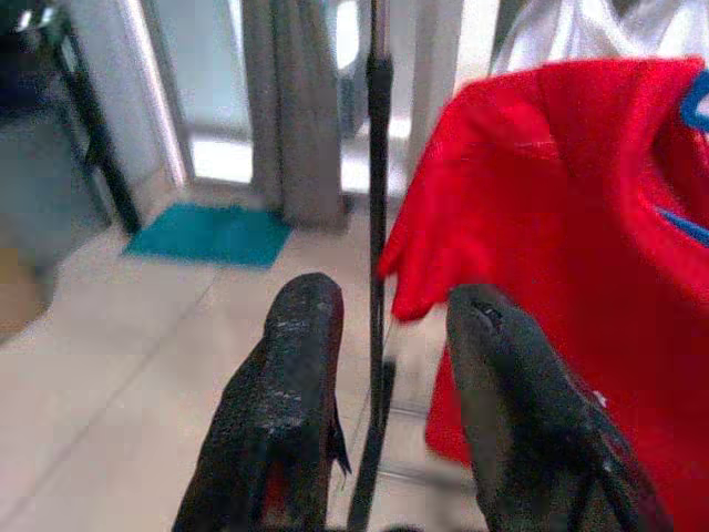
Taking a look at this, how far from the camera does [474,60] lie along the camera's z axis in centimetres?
89.7

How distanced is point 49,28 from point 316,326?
4.685ft

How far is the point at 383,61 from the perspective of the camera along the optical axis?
21.60 inches

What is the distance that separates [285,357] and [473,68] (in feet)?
3.156

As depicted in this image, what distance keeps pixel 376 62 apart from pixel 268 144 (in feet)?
2.688

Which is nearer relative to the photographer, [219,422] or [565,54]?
[219,422]

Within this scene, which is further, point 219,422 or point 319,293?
point 319,293

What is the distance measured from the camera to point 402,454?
36.33 inches

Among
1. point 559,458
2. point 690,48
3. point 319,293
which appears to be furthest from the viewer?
point 690,48

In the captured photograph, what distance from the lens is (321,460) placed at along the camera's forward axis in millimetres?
63

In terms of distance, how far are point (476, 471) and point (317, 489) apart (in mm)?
34

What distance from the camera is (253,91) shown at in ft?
4.086

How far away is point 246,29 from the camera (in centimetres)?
116.8

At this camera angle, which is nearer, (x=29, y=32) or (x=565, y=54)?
(x=565, y=54)

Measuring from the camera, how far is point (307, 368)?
6.7 centimetres

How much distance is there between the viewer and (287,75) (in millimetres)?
1203

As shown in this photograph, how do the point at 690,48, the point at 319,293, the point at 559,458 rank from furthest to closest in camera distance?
the point at 690,48 → the point at 319,293 → the point at 559,458

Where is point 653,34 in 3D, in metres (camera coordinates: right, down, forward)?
(0.328, -0.260, 0.506)

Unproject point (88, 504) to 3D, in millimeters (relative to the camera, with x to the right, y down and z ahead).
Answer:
(-509, 445, 844)

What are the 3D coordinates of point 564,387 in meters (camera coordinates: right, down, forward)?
(0.029, 0.017, 0.065)

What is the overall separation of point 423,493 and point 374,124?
2.232 ft

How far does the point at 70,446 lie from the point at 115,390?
13.7cm

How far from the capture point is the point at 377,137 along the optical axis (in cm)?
62.2
